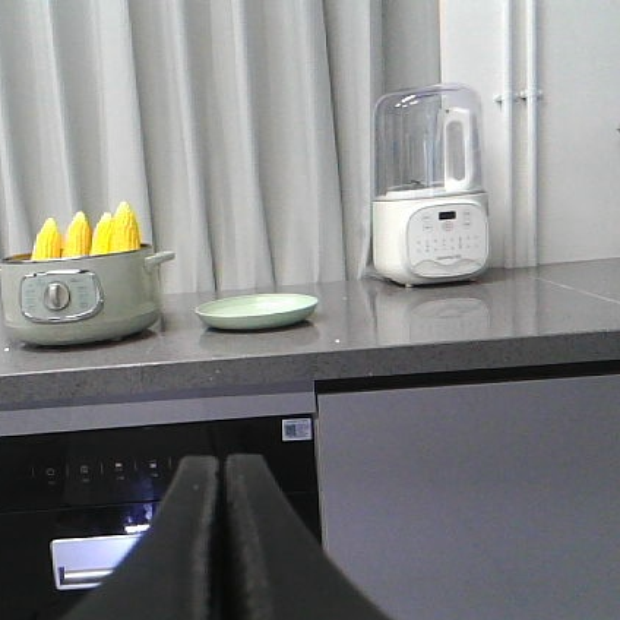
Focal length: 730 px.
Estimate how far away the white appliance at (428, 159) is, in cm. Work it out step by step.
Real span ≈ 36.2 cm
Edge pixels: (428, 87), (428, 282)
Span in pixels = 282 − 87 = 195 px
Distance from the camera = focal length × real span / span in pixels = 730 × 36.2 / 195 = 135.5 cm
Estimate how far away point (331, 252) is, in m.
1.551
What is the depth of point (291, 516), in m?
0.096
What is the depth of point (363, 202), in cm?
153.3
